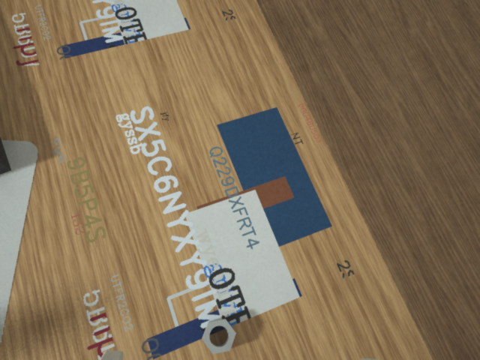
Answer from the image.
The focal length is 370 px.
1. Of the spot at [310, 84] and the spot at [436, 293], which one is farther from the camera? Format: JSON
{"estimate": "spot at [310, 84]"}
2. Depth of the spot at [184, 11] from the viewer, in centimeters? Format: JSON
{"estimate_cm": 45}
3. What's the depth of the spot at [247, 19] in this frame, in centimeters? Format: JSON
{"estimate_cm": 46}
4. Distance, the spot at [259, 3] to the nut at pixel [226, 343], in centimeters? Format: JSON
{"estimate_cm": 161}
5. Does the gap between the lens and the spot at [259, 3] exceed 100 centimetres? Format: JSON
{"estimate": true}
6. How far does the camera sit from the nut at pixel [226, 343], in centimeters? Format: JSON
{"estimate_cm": 32}
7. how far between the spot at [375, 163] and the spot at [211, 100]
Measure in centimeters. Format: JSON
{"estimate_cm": 117}
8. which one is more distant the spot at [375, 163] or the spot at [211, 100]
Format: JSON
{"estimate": "spot at [375, 163]"}
